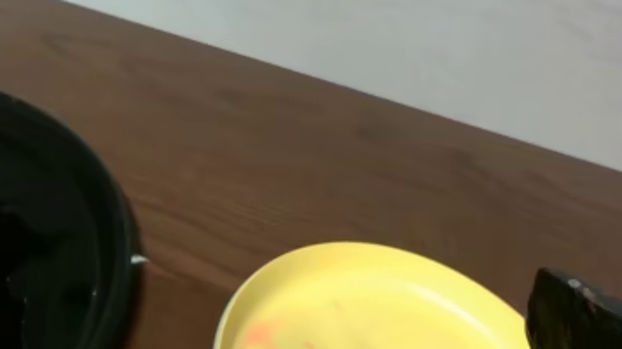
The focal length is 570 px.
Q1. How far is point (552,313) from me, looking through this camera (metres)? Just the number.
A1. 0.097

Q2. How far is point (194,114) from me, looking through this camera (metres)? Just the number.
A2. 0.491

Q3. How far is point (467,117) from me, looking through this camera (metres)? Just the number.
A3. 0.626

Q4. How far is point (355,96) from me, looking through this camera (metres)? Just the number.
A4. 0.613

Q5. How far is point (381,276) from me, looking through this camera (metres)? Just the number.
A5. 0.350

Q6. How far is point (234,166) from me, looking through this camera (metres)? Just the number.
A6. 0.445

